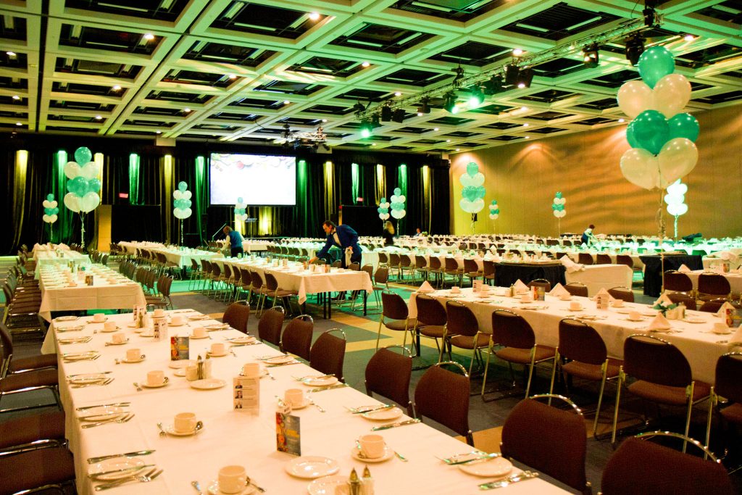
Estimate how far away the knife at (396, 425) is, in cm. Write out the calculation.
Edge pixels: (371, 429), (419, 419)
Physical size across the view ~ 19.6 cm
Apparent size = sqrt((419 - 371)**2 + (429 - 419)**2) = 49 px
Focal length ~ 570 px
Depth = focal length * physical size / apparent size = 570 * 19.6 / 49 = 228.0 cm
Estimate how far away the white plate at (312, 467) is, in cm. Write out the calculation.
Edge pixels: (285, 467), (339, 467)
Physical size across the view ~ 17.4 cm
Apparent size = 339 - 285 = 54 px
Depth = focal length * physical size / apparent size = 570 * 17.4 / 54 = 183.7 cm
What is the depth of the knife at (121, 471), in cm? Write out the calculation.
Edge pixels: (90, 478), (155, 466)
Physical size across the view ~ 21.2 cm
Apparent size = sqrt((155 - 90)**2 + (478 - 466)**2) = 66 px
Depth = focal length * physical size / apparent size = 570 * 21.2 / 66 = 183.1 cm
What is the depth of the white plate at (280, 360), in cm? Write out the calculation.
Edge pixels: (265, 362), (294, 358)
Physical size across the view ~ 17.1 cm
Apparent size = sqrt((294 - 265)**2 + (362 - 358)**2) = 29 px
Depth = focal length * physical size / apparent size = 570 * 17.1 / 29 = 336.1 cm
